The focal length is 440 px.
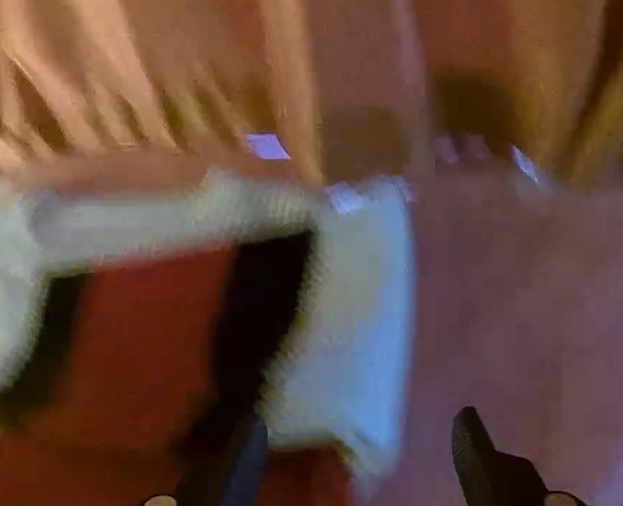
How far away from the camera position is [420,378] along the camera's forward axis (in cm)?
24.5

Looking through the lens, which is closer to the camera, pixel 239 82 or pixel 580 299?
pixel 580 299

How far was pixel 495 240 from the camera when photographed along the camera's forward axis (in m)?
0.32

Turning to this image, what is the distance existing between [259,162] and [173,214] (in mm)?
96

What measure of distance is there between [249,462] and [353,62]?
0.23 m

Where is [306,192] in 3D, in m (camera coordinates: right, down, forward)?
(-0.004, -0.044, 0.323)

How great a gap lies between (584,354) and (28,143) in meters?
0.51

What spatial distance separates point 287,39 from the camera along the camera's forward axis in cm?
26.0

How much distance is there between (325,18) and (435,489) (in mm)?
265

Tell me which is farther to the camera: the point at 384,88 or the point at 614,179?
the point at 614,179

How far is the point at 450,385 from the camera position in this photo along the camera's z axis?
23.9 cm

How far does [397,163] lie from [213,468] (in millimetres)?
260

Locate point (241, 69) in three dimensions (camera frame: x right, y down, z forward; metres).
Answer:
(-0.057, -0.145, 0.323)

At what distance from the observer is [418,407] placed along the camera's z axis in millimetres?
231

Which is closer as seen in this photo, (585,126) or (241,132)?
(585,126)

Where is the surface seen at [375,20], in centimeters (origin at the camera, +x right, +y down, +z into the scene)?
(3.3, -13.8, 23.1)

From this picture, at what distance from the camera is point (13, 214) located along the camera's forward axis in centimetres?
38.7

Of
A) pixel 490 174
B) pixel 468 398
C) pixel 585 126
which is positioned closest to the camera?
pixel 468 398

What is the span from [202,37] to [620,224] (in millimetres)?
374

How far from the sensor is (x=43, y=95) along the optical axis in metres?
0.33

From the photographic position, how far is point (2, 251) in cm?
35.2

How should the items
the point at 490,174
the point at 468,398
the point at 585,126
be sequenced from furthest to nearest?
the point at 490,174 → the point at 585,126 → the point at 468,398

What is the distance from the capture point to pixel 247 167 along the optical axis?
393 mm
